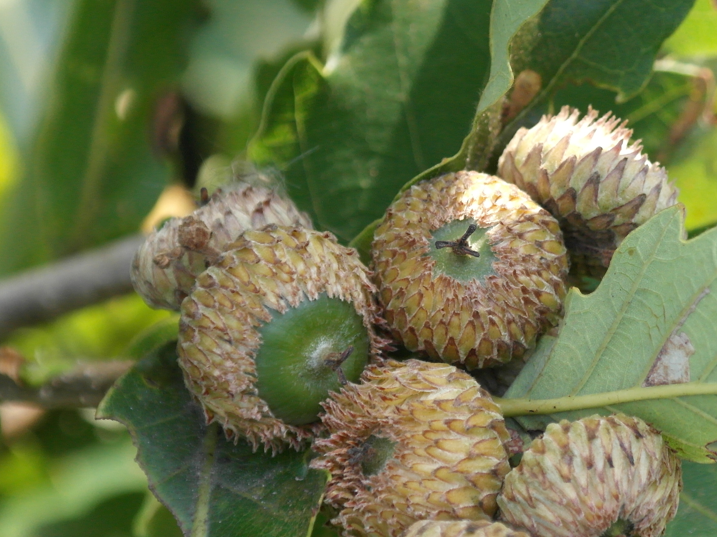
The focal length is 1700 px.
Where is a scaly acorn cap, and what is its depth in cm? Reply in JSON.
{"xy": [277, 332], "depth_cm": 16.6}
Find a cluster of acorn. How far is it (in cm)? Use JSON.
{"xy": [426, 396], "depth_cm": 16.4}
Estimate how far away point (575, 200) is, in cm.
17.2
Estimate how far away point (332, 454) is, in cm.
16.6
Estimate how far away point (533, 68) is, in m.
0.190
